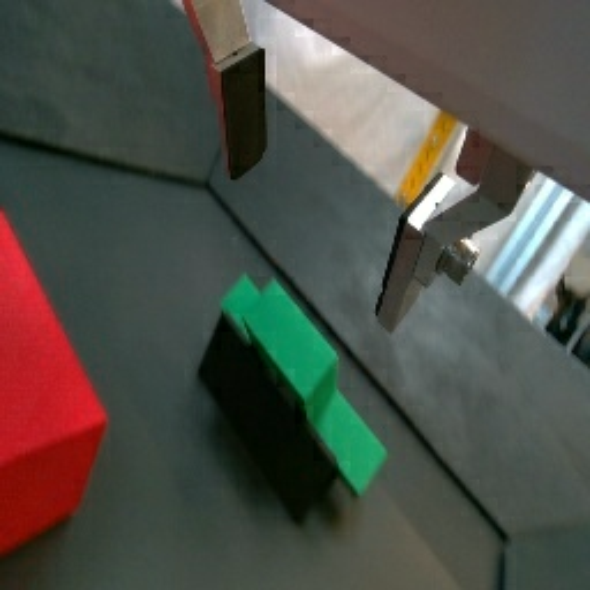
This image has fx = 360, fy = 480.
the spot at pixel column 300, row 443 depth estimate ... 246 millimeters
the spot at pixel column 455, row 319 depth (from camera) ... 481 millimeters
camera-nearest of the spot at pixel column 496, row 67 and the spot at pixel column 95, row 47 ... the spot at pixel column 496, row 67
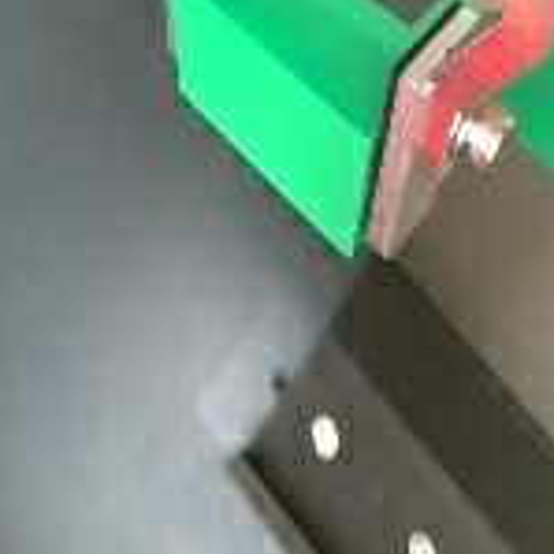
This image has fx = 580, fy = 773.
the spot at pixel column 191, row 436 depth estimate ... 257 millimeters
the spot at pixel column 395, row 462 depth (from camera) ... 246 millimeters
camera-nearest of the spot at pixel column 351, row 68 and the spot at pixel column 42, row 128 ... the spot at pixel column 351, row 68
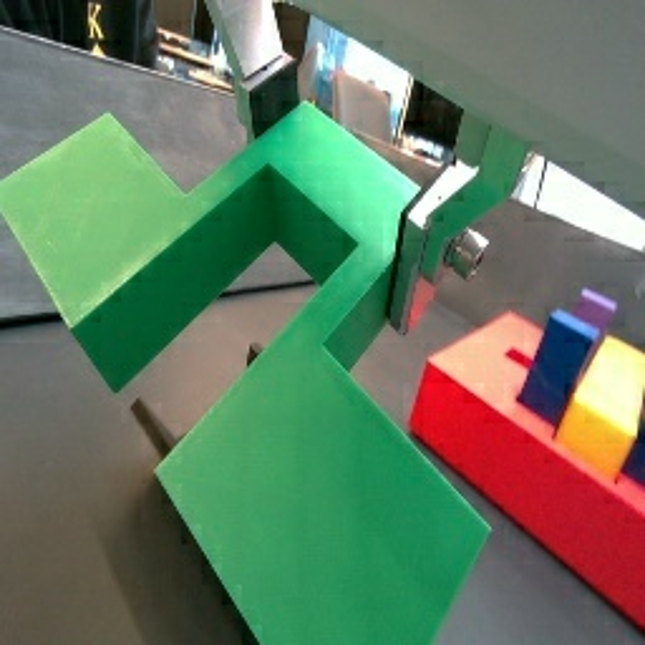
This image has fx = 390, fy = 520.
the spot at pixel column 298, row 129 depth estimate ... 137 millimeters
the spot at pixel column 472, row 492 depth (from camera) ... 299 millimeters
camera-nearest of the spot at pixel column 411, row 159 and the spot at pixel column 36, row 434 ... the spot at pixel column 36, row 434
